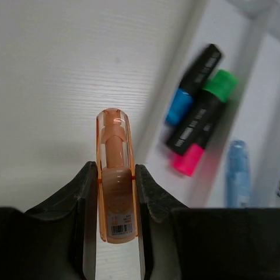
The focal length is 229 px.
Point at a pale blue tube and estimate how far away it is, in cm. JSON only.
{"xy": [237, 173], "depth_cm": 26.0}
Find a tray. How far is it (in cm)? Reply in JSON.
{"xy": [263, 87], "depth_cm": 29.0}
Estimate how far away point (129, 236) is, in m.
0.139
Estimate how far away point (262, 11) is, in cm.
27.3
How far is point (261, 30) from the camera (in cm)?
26.5
